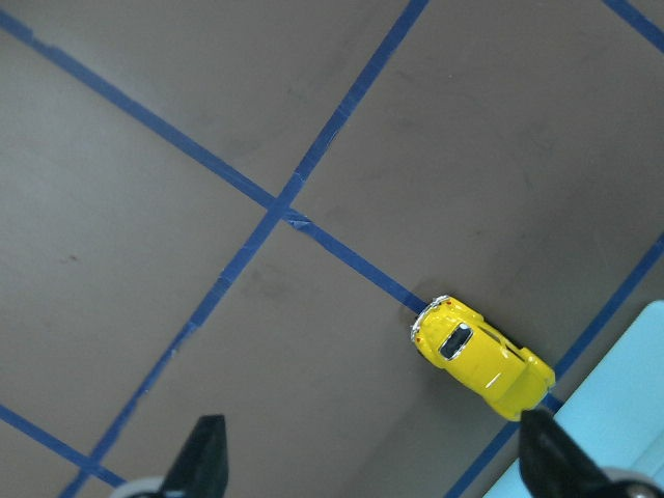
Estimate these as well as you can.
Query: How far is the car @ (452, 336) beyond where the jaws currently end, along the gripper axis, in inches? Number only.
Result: 6.3
